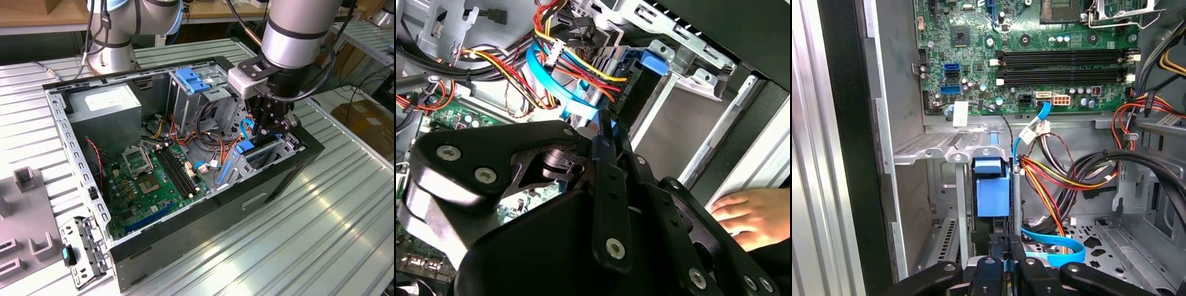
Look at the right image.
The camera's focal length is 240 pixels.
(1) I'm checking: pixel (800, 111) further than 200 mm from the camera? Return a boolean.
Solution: true
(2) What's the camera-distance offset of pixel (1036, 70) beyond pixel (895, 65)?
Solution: about 53 mm
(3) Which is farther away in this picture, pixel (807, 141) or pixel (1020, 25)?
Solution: pixel (807, 141)
